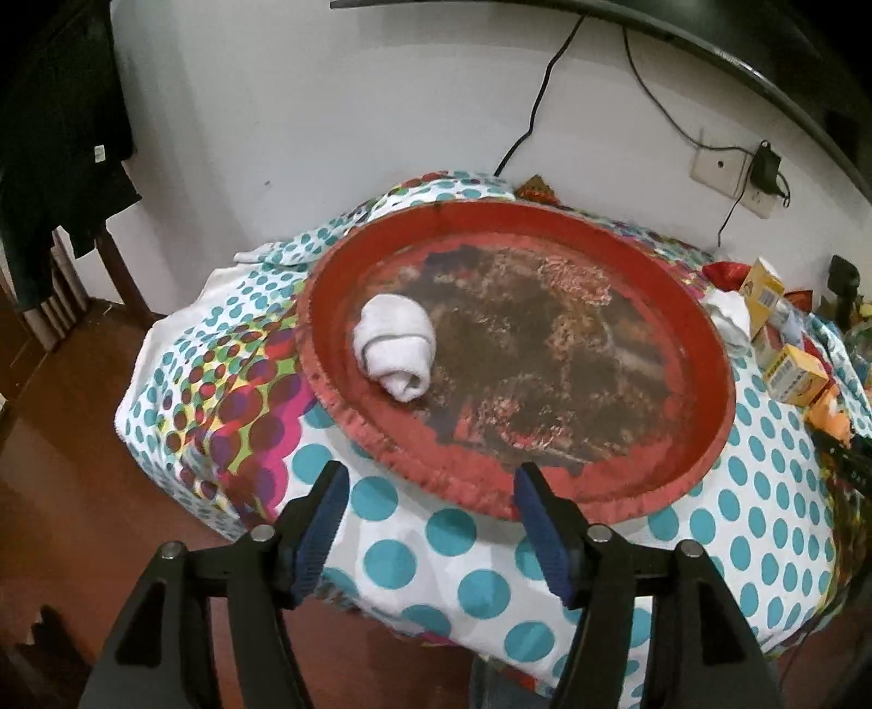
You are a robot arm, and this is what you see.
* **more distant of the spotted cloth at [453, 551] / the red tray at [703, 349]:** red tray
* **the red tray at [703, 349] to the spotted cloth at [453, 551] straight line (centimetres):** 24.3
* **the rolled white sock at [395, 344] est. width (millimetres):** 49
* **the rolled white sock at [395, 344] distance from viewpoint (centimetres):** 18.5
